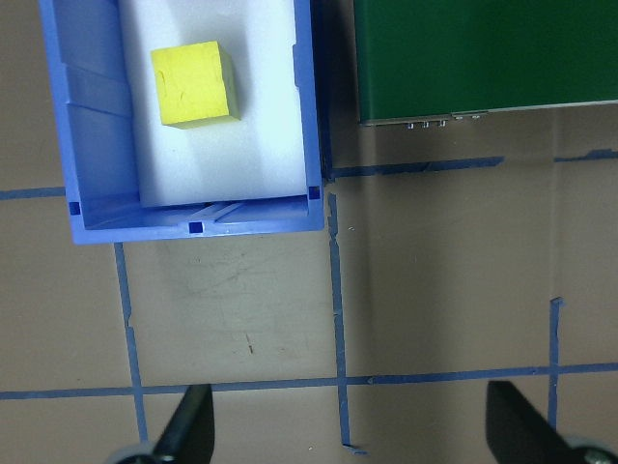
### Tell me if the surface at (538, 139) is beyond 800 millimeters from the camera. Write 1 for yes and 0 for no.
0

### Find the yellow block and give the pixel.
(194, 83)

